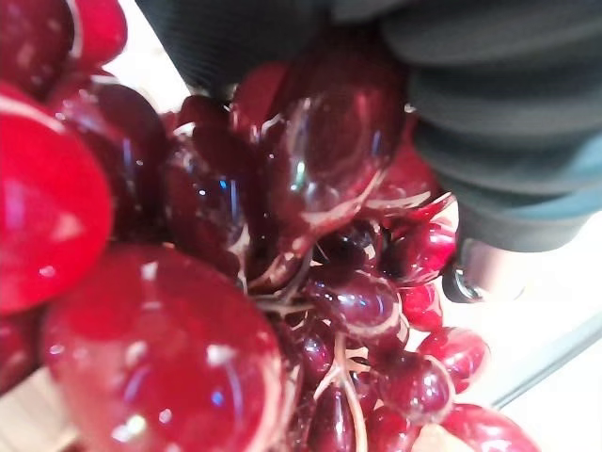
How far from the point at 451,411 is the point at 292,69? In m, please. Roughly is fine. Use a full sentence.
From the point at 292,69 to the point at 451,411 it is 0.10 meters.
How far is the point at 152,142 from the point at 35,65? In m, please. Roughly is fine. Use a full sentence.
A straight line from the point at 152,142 to the point at 35,65 would be 0.03 meters long.
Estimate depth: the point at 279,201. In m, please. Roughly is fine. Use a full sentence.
From where the picture was taken, the point at 279,201 is about 0.08 meters away.
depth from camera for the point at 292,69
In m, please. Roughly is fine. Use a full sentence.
The point at 292,69 sits 0.07 meters from the camera.
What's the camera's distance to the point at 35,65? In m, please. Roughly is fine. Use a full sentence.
The image puts the point at 35,65 at a depth of 0.06 meters.
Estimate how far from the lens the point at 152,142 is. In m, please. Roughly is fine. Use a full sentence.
The estimated depth of the point at 152,142 from the camera is 0.08 meters.
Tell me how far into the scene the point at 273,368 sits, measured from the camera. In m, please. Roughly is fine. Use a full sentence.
The image puts the point at 273,368 at a depth of 0.06 meters.
